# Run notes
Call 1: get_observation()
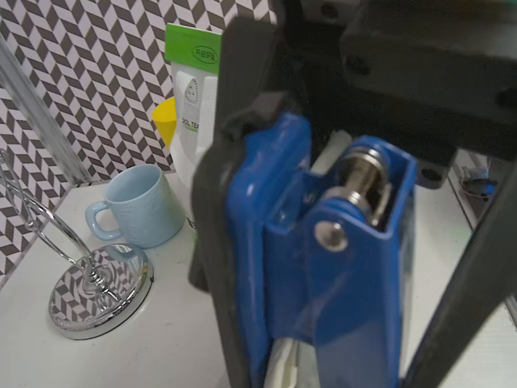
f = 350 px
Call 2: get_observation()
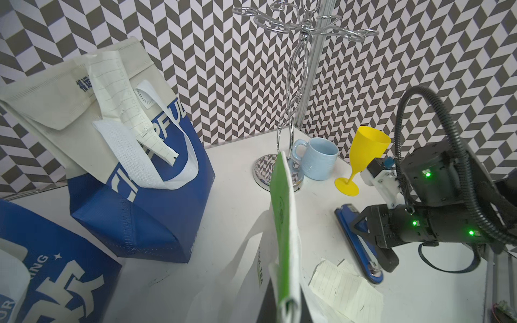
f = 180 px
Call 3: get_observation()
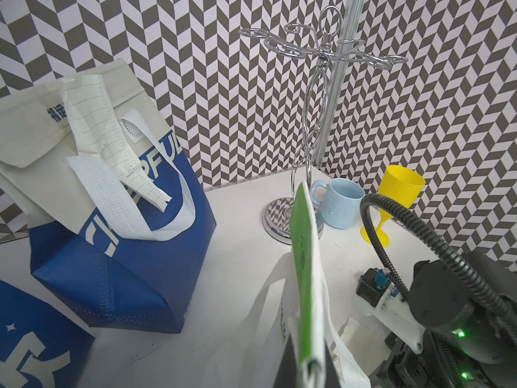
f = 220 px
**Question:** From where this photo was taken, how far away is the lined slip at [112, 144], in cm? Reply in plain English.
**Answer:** From where the picture was taken, the lined slip at [112, 144] is about 24.8 centimeters away.

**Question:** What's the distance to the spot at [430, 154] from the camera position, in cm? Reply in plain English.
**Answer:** From the lens, the spot at [430, 154] is about 50.1 centimeters away.

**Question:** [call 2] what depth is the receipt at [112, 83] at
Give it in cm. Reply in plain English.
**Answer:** Looking through the camera, the receipt at [112, 83] is about 20.0 centimeters away.

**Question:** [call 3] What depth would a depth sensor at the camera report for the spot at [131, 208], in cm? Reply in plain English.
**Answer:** As far as I can tell, the spot at [131, 208] is 23.1 centimeters from the camera.

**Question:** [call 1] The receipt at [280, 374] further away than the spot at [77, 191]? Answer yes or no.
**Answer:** no

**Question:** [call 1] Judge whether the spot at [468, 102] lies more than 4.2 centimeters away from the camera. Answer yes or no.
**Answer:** yes

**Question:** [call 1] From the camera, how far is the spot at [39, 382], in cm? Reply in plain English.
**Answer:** The distance from the camera to the spot at [39, 382] is 40.2 centimeters.

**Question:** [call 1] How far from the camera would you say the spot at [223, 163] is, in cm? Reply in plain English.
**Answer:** The range from the camera to the spot at [223, 163] is 7.9 centimeters.

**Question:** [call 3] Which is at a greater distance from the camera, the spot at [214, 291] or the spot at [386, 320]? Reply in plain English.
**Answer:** Comparing the spot at [386, 320] and the spot at [214, 291], the more distant object is the spot at [214, 291].

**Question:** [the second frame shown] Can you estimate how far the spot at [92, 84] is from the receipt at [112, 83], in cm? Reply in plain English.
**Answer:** The receipt at [112, 83] and the spot at [92, 84] sit about 2.1 centimeters from each other.

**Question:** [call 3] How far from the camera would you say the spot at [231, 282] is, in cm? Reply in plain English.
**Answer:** The depth at the spot at [231, 282] is 38.5 centimeters.

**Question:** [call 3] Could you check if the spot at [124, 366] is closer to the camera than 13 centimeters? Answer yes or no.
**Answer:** no

